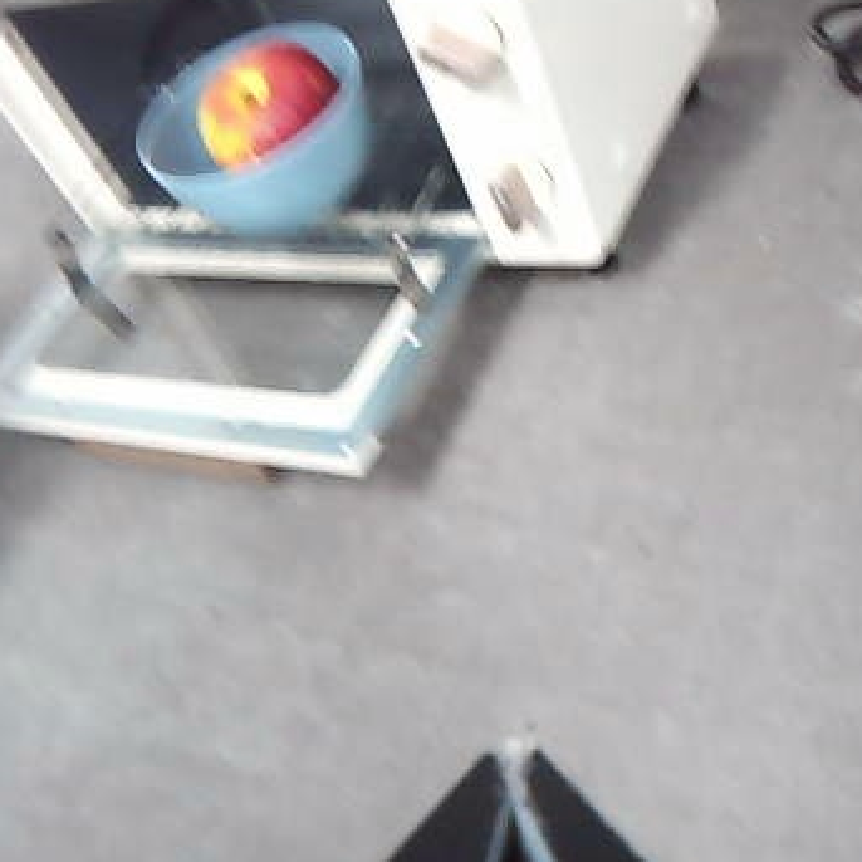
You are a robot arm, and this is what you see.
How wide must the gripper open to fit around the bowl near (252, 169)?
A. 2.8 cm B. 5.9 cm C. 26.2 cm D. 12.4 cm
D
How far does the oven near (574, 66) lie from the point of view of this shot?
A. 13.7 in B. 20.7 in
B
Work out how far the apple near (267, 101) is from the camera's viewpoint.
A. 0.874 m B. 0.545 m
B
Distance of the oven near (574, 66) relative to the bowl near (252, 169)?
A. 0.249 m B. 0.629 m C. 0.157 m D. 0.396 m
C
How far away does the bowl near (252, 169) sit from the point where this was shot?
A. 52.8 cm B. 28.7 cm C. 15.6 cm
A
